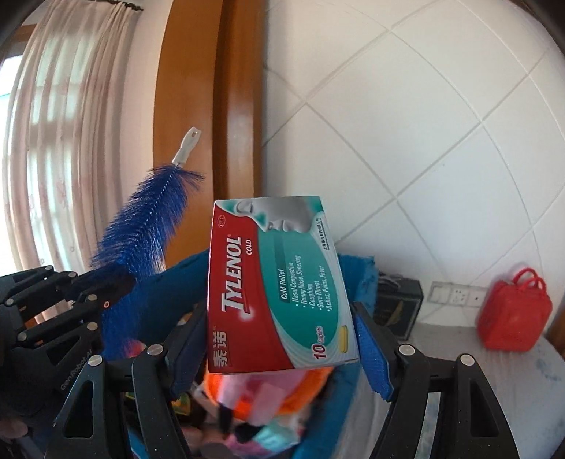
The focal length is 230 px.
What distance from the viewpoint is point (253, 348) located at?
0.290 feet

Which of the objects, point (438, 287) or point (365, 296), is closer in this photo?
point (365, 296)

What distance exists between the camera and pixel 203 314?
3.67 inches

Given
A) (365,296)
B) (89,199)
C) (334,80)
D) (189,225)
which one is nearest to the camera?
(365,296)

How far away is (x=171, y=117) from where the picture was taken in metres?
0.646

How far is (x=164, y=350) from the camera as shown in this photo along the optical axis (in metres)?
0.066

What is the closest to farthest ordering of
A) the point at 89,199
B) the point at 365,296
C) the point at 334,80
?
1. the point at 365,296
2. the point at 334,80
3. the point at 89,199

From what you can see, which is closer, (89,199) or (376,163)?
(376,163)

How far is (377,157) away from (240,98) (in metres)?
0.448

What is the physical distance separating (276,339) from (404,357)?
56mm

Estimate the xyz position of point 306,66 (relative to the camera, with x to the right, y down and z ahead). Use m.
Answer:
(0.080, -0.544, 0.600)

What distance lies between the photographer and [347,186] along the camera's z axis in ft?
2.195

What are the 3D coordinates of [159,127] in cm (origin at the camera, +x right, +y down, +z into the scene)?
(-44.5, -38.1, 67.4)

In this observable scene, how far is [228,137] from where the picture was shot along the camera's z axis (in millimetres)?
640

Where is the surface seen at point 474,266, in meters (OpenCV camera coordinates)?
(0.669, 0.113, 0.562)

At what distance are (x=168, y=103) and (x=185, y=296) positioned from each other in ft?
2.142

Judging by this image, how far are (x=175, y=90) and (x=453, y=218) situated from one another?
101.2 centimetres

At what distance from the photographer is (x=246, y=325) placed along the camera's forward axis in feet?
0.313

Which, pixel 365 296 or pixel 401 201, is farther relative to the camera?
pixel 401 201

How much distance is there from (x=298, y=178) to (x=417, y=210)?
15.51 inches

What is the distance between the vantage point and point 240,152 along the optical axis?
0.643 metres

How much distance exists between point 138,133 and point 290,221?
123.3 centimetres

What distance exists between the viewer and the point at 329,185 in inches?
27.05
